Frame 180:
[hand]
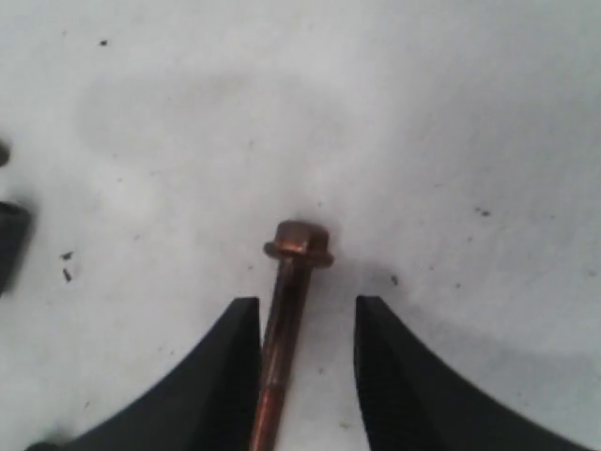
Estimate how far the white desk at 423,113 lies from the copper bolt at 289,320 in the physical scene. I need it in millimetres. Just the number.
70
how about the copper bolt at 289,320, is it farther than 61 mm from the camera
Yes.
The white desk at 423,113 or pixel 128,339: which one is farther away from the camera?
pixel 128,339
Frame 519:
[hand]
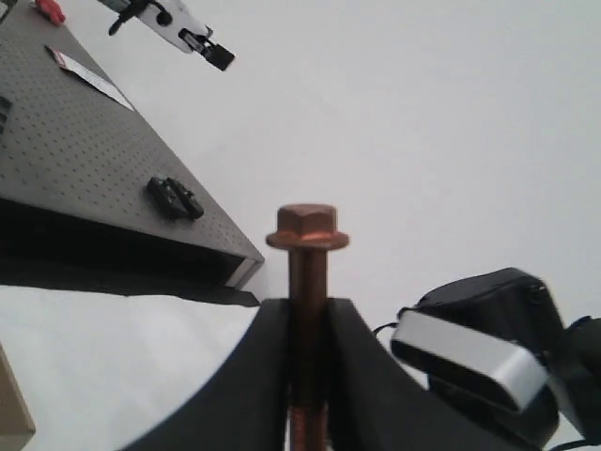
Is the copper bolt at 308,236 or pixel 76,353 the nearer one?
copper bolt at 308,236
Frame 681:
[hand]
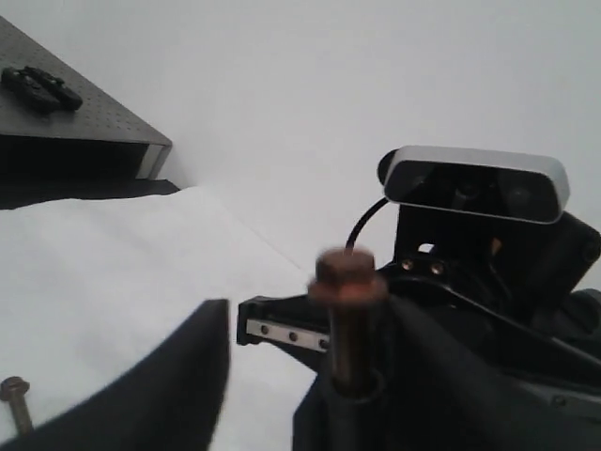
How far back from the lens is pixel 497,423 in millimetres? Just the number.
66
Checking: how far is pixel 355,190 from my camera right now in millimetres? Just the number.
745
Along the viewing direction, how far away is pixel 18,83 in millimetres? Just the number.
647
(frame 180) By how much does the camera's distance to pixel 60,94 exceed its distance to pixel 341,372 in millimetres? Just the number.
27
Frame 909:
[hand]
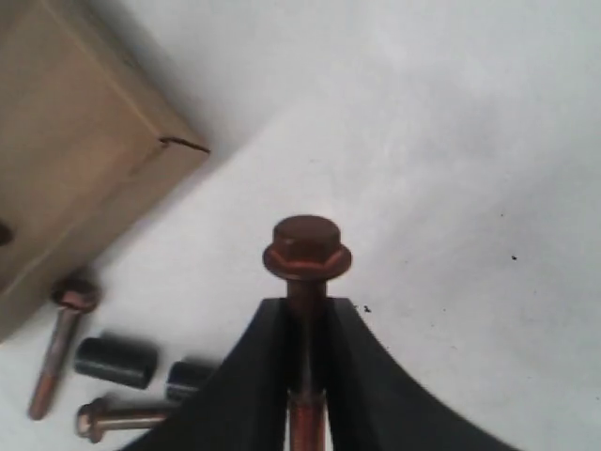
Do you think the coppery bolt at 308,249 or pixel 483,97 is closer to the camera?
coppery bolt at 308,249
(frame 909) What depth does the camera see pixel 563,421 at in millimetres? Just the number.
216
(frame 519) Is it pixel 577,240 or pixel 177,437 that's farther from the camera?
pixel 577,240
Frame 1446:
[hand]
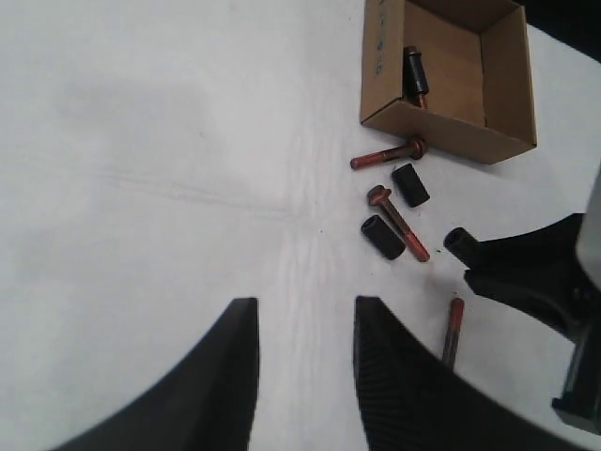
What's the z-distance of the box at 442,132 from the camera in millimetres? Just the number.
390
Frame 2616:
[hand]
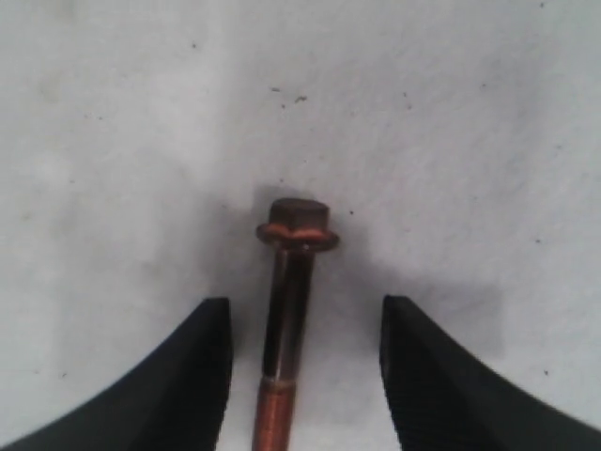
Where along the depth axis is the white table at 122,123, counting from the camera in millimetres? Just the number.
118
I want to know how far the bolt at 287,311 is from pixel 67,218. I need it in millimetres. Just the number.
62
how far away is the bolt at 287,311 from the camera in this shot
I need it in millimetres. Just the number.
115
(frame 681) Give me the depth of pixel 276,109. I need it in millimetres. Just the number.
781
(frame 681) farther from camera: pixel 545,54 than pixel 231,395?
Yes.
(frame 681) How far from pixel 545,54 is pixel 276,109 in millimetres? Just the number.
401
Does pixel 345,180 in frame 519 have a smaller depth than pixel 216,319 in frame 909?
No.
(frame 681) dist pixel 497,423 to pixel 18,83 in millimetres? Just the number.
744
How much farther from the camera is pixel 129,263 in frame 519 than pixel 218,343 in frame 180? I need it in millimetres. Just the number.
579
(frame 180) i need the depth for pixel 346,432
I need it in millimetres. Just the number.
138
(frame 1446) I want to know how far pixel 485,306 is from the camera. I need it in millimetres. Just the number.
403
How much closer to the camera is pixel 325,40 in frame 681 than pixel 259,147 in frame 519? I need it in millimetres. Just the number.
259
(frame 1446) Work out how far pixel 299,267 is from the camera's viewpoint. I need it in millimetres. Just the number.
331
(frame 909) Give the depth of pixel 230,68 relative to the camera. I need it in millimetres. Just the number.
215
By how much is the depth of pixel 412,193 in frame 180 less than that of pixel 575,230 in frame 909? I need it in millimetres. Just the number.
75
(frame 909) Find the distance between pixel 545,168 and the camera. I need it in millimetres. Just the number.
207
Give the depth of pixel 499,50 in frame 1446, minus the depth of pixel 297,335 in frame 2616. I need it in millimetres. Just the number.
345
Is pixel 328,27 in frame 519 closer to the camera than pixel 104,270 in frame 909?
No.
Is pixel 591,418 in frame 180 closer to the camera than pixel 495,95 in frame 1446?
Yes.
